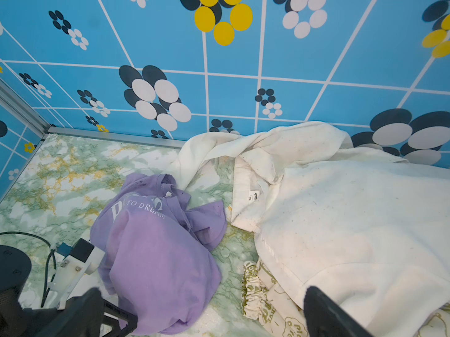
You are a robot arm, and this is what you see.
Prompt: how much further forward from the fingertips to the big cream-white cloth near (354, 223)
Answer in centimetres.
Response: 15 cm

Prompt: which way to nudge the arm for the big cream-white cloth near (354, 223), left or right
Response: Right

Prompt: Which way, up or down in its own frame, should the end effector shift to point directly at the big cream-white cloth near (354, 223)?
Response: Down

